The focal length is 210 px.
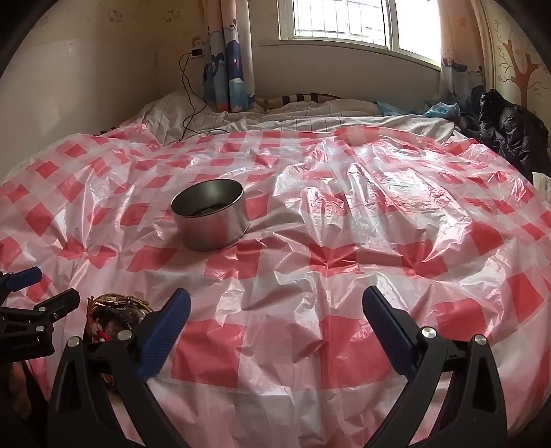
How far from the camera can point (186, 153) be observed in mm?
542

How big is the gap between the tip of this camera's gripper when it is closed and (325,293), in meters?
0.051

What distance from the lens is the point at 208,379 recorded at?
0.112 meters

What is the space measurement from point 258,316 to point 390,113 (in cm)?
103.8

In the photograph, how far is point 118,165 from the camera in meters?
0.434

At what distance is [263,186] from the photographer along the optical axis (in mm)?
342

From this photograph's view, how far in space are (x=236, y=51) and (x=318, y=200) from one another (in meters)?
0.917

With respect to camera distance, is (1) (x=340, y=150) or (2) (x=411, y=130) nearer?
(1) (x=340, y=150)

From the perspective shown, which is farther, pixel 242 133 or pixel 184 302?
pixel 242 133

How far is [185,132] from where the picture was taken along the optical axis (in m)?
0.780

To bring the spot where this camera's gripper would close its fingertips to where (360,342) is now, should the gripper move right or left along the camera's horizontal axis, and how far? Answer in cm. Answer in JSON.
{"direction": "right", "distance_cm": 5.5}

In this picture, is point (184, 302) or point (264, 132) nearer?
point (184, 302)

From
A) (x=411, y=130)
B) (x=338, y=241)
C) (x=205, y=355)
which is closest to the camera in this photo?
(x=205, y=355)

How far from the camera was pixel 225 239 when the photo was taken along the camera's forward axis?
0.247 metres

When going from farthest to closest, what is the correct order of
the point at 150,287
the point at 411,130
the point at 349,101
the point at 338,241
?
the point at 349,101 → the point at 411,130 → the point at 338,241 → the point at 150,287

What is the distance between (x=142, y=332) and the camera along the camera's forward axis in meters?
0.065

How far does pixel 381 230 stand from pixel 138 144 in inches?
30.68

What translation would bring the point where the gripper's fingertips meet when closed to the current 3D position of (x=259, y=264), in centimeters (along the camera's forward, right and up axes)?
(7.9, -1.8, 0.4)

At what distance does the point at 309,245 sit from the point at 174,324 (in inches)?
6.81

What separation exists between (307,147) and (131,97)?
1.001 meters

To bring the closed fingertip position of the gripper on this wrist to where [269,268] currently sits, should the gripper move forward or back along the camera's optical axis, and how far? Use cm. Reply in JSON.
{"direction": "forward", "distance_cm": 6.7}

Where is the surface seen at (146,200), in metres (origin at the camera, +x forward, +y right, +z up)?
(0.345, -0.247, 0.059)

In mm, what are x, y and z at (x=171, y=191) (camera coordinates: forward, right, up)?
(361, -199, 76)

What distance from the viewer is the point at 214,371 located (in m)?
0.116

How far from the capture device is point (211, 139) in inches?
25.15

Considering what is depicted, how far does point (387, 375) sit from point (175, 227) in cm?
30.5

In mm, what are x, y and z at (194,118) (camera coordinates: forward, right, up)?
(795, -364, 502)
